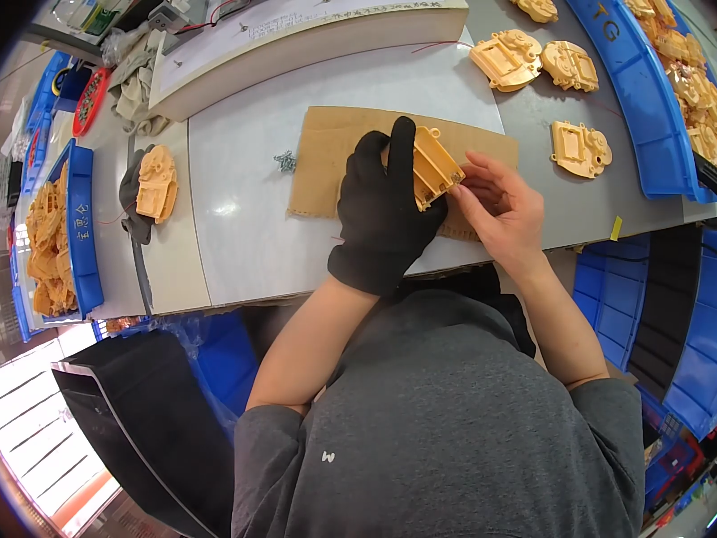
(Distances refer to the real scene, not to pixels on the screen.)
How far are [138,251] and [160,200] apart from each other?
12.3cm

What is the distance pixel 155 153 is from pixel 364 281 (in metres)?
0.326

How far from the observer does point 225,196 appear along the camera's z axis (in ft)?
1.001

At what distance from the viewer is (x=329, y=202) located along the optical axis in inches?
11.21

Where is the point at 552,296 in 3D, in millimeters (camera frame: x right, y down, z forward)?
(194, 27, 225)

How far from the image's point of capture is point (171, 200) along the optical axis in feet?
0.993

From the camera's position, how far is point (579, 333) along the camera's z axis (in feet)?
0.739

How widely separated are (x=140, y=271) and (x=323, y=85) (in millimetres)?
387

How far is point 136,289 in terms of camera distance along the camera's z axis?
347 millimetres

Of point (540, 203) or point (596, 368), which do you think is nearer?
point (540, 203)

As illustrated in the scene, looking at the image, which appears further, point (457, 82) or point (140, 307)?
point (140, 307)

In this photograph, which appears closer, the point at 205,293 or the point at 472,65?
the point at 472,65

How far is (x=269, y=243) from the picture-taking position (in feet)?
1.002

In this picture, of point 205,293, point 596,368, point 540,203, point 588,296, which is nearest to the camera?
point 540,203

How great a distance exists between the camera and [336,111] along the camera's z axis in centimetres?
26.8

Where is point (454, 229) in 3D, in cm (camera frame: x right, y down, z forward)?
(10.0, -4.1, 27.4)

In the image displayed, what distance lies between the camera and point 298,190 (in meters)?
0.289

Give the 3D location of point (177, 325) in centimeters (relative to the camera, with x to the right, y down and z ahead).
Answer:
(-36.0, 10.8, 45.0)

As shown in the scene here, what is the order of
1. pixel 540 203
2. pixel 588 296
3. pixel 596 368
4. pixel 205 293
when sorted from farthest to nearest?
pixel 588 296
pixel 205 293
pixel 596 368
pixel 540 203

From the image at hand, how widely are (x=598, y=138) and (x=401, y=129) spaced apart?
0.895 feet

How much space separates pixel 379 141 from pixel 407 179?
0.040 metres

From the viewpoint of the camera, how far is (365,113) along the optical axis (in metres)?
0.265

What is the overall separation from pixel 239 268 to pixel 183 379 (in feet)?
1.284
